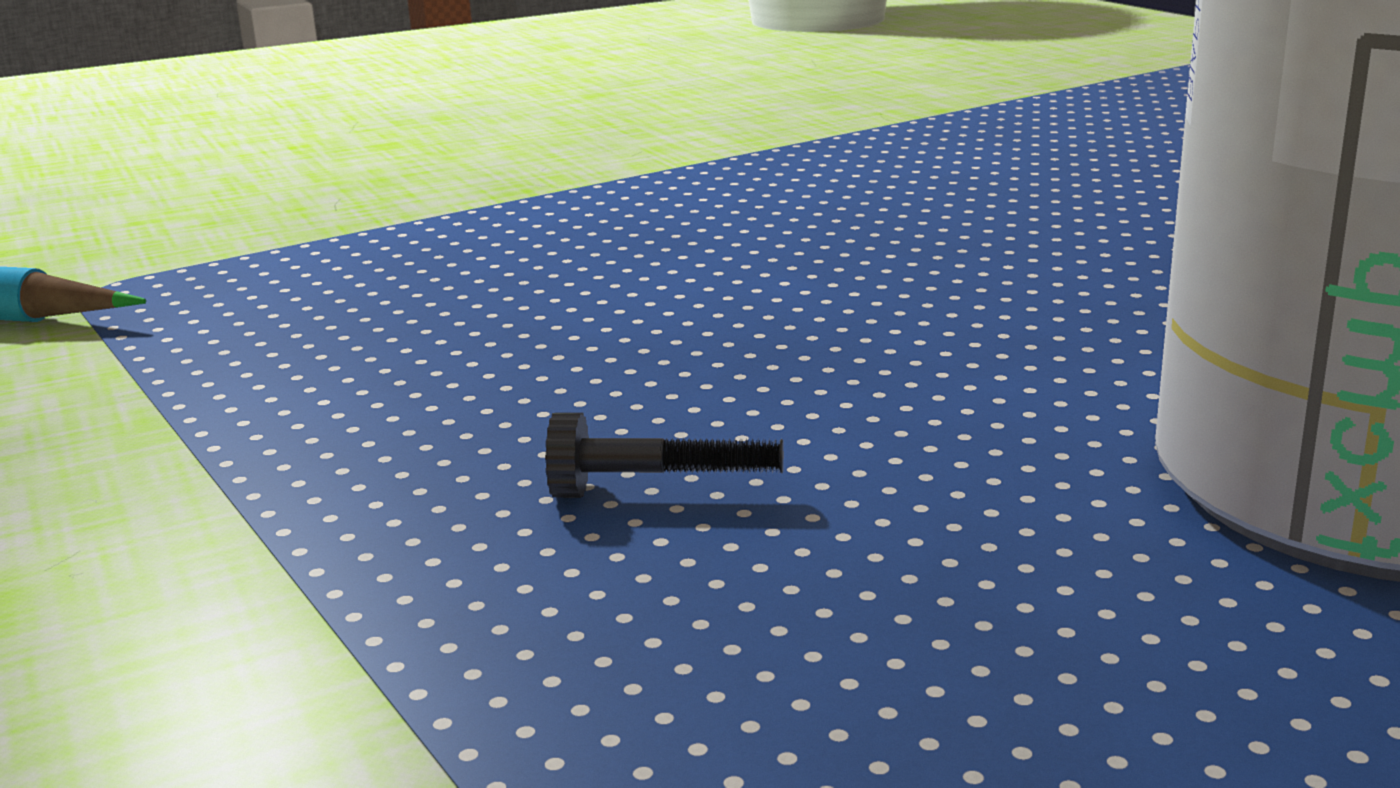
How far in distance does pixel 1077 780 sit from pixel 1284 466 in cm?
6.6

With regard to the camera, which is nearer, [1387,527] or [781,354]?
[1387,527]

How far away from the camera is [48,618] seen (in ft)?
0.725

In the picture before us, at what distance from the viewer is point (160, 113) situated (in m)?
0.551

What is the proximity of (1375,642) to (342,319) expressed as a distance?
0.739 feet

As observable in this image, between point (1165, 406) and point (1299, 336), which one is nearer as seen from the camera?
point (1299, 336)

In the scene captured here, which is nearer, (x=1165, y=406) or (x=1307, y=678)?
(x=1307, y=678)

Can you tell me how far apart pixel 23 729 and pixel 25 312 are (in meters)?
0.168

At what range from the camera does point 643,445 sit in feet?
0.803

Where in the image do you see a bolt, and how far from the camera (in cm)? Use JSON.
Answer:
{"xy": [642, 455], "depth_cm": 24.4}

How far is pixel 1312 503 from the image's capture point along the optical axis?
0.699 feet

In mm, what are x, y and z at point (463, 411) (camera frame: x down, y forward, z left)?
(3, 285, 46)

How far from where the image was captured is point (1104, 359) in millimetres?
296

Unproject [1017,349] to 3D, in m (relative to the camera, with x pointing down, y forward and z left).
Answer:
(-0.009, 0.303, -0.065)

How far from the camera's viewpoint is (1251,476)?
0.219m

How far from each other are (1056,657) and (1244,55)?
0.087 metres

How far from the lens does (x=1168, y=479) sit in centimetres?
24.7

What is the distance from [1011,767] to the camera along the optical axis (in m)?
0.179
